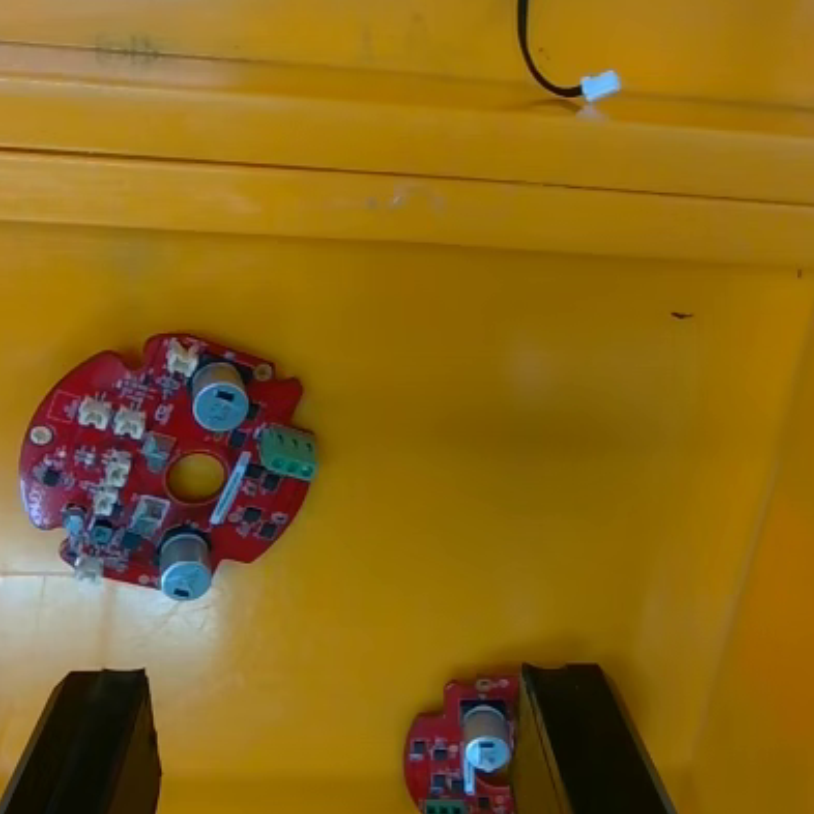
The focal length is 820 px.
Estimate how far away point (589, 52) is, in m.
0.238
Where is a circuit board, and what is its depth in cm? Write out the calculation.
Location: (102, 456)
Edge pixels: (24, 497), (288, 426)
Apparent size = √((288 − 24)² + (497 − 426)²) = 273 px
True size ≈ 8.5 cm
Depth = focal length × true size ÷ apparent size = 820 × 8.5 ÷ 273 = 25.5 cm
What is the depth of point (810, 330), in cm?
27.1
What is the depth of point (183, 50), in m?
0.230
